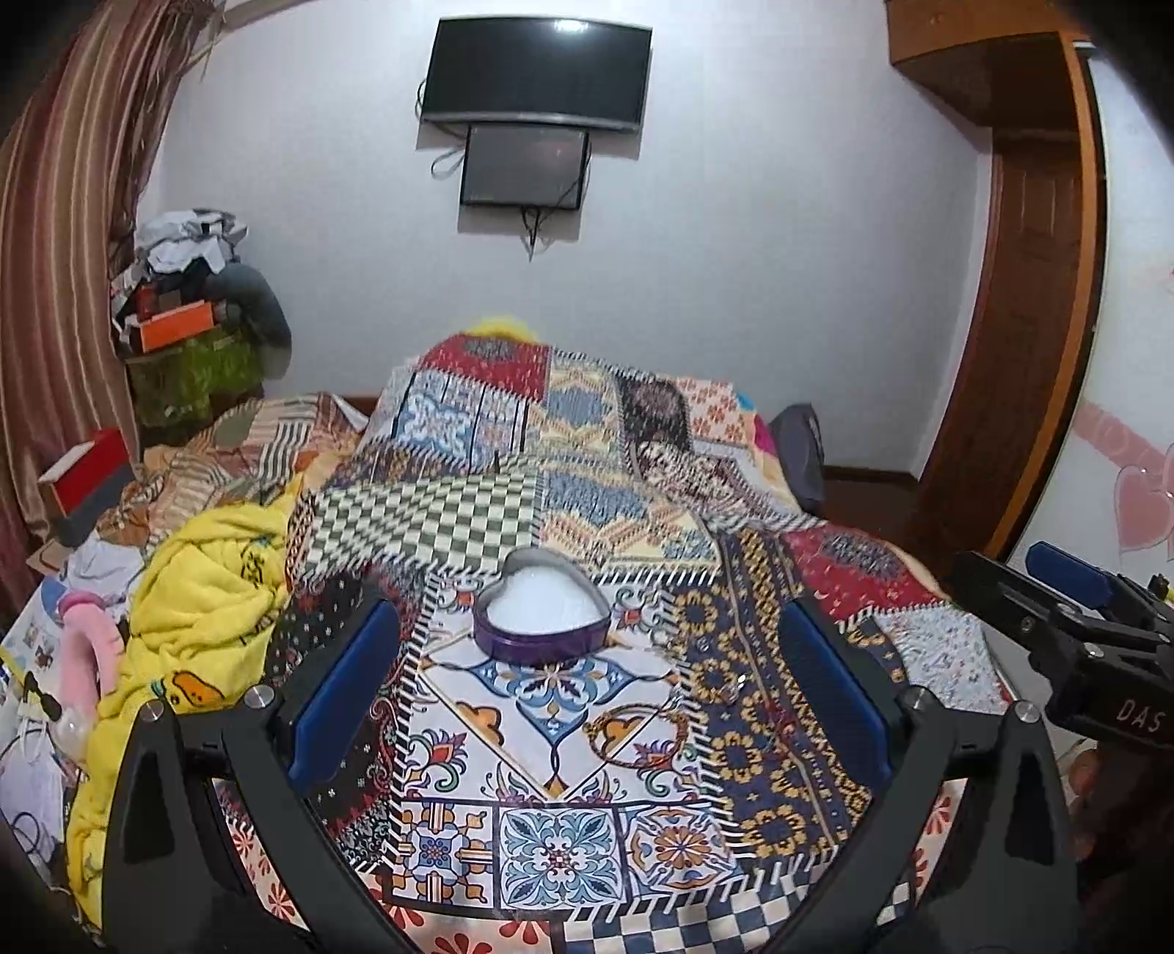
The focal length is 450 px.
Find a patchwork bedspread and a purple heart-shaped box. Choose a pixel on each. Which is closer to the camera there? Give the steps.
Patchwork bedspread: pixel (654, 793), depth ~ 22.4 cm
Purple heart-shaped box: pixel (499, 643), depth ~ 29.8 cm
Depths: 22.4 < 29.8
Closer to the camera: patchwork bedspread
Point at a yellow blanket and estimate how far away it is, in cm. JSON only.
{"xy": [210, 597], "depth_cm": 34.9}
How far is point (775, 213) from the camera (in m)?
1.370
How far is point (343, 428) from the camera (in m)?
0.970
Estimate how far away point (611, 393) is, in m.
0.876
